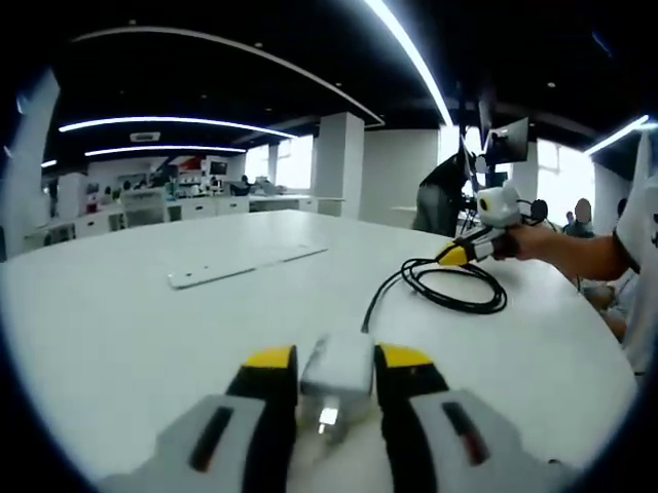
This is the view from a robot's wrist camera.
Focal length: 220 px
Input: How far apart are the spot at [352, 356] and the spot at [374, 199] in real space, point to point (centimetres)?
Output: 517.1 centimetres.
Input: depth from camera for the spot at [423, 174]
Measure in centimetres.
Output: 442.0 centimetres.
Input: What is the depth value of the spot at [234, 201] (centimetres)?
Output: 228.7 centimetres.
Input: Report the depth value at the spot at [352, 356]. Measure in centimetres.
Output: 9.5 centimetres.
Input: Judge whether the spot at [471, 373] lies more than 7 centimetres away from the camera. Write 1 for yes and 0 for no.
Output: 1
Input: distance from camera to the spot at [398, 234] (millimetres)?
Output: 662 millimetres.
